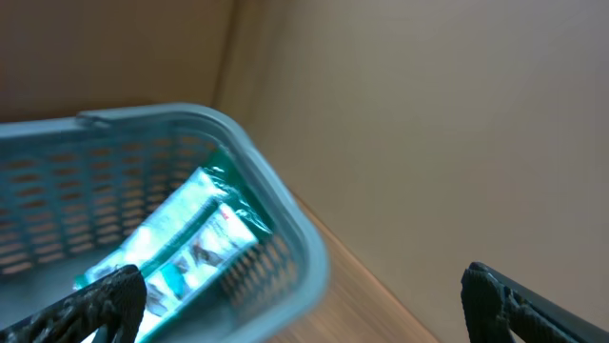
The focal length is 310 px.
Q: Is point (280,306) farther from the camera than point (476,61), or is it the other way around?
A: Point (476,61).
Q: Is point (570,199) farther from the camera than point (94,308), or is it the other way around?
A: Point (570,199).
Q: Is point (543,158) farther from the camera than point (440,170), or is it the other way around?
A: Point (440,170).
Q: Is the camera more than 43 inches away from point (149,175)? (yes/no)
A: No.
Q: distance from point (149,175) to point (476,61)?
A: 19.2 inches.
